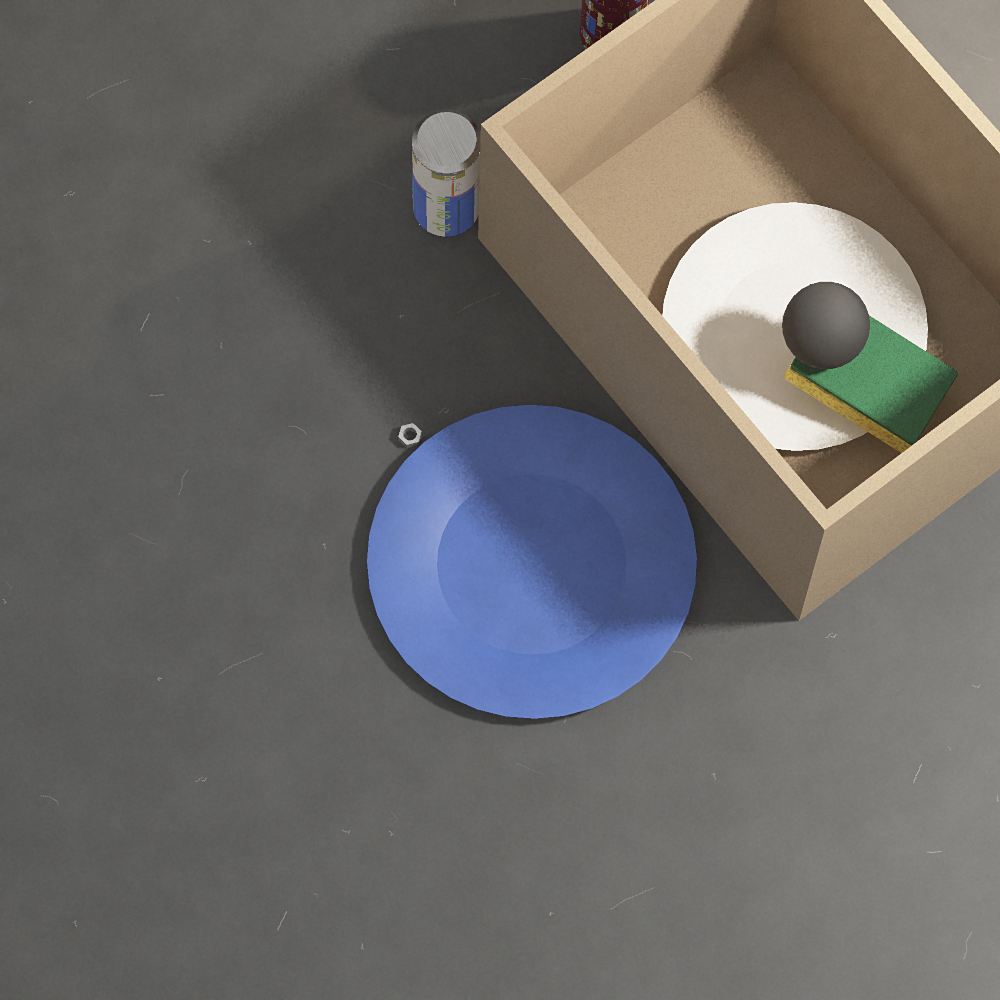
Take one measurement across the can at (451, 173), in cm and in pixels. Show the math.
True size: about 5.1 cm
Edge pixels: (412, 173), (479, 173)
Size in pixels = 479 - 412 = 67 px
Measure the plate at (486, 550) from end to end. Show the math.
True size: about 25.1 cm
Edge pixels: (373, 522), (690, 601)
Size in pixels = sqrt((690 - 373)^2 + (601 - 522)^2) = 327 px
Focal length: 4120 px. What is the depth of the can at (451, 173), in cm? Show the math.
Depth = focal length * true size / size in pixels = 4120 * 5.1 / 67 = 313.6 cm
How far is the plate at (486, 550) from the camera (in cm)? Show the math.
Depth = focal length * true size / size in pixels = 4120 * 25.1 / 327 = 316.2 cm
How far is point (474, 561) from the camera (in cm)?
316.0
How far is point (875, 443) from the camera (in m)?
3.197
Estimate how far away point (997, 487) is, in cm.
319.0
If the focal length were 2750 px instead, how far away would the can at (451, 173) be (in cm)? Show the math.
Depth = focal length * true size / size in pixels = 2750 * 5.1 / 67 = 209.3 cm
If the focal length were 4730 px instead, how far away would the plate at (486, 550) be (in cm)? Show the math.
Depth = focal length * true size / size in pixels = 4730 * 25.1 / 327 = 363.1 cm
